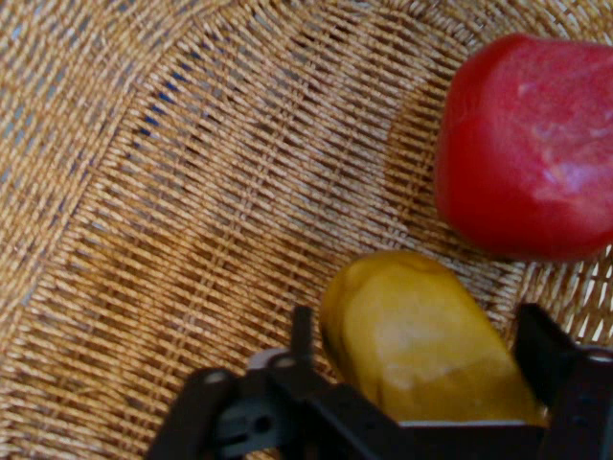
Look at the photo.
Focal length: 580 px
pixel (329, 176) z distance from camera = 9.3 inches
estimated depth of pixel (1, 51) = 8.4 inches
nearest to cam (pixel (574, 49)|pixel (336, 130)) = Pixel (574, 49)
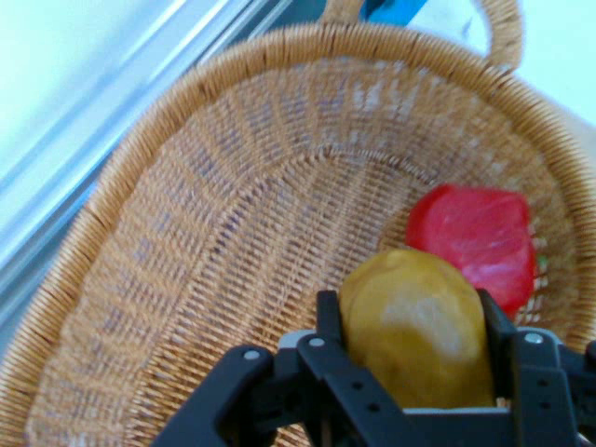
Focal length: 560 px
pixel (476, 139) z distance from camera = 12.9 inches
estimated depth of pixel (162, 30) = 18.2 inches
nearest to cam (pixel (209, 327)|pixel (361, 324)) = Pixel (361, 324)
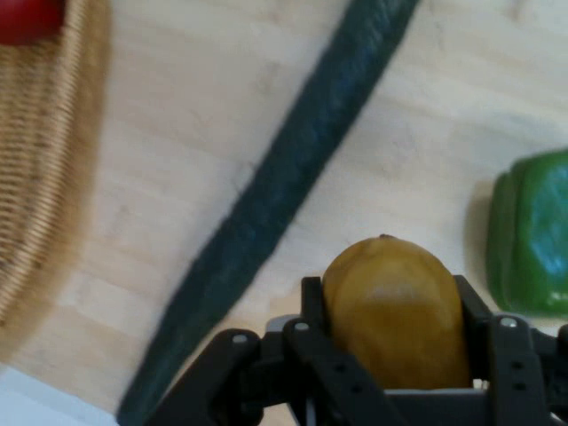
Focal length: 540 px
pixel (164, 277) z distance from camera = 13.0 inches
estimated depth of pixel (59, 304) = 13.2 inches
